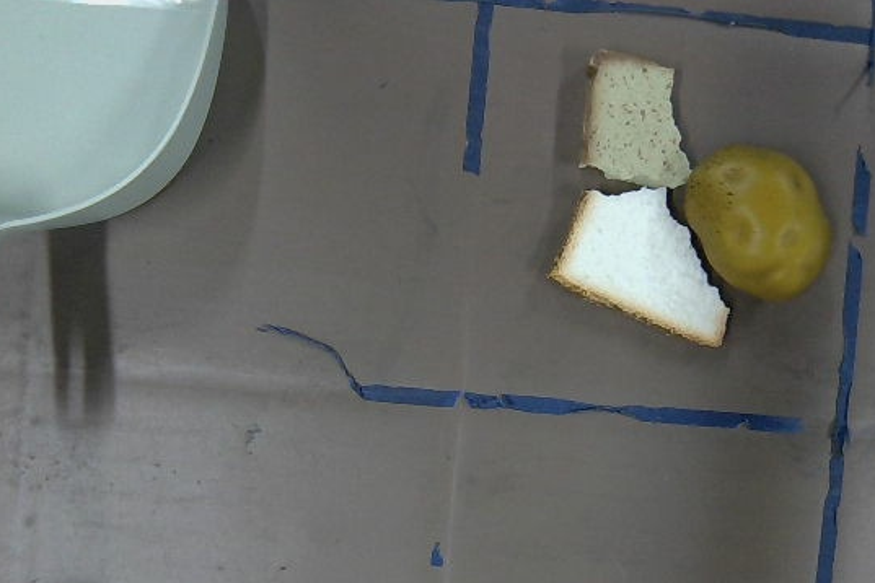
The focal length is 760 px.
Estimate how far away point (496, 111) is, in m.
0.448
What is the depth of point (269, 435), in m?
0.451
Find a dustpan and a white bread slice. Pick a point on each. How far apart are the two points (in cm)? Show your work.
Dustpan: at (70, 103), depth ≈ 43.7 cm
White bread slice: at (628, 258), depth ≈ 44.0 cm
Offset across the image ≈ 33.5 cm
Depth offset = 44.0 − 43.7 = 0.3 cm
Straight-line distance = √(offset across the image² + depth offset²) = √(33.5² + 0.3²) = 33.5 cm
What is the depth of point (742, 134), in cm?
45.4
